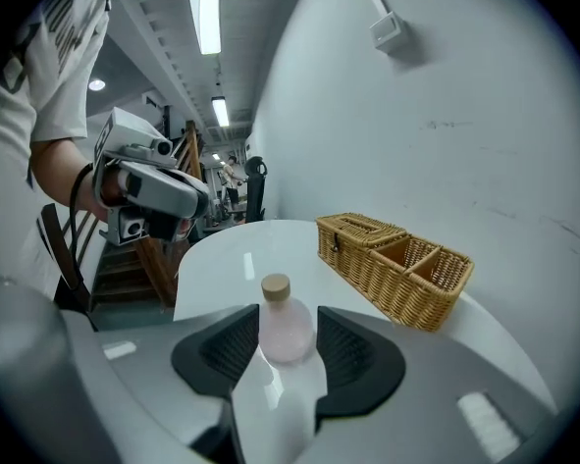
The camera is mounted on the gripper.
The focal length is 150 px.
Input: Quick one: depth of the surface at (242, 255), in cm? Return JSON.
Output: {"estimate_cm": 45.8}
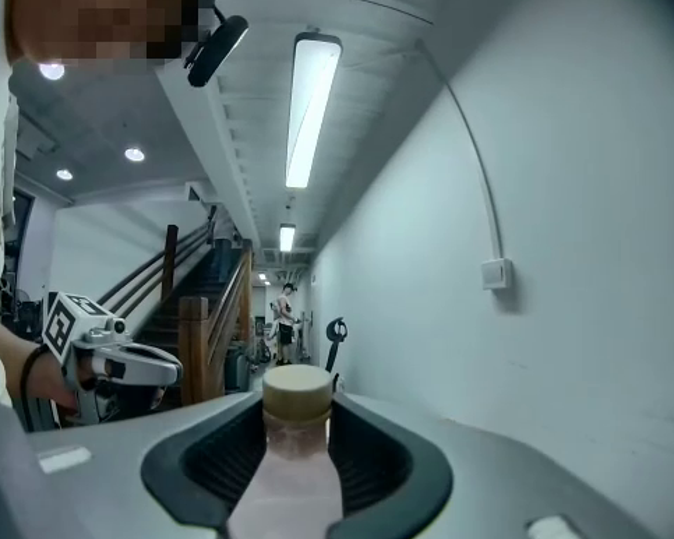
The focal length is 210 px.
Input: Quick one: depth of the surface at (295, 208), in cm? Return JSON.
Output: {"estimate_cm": 311.5}
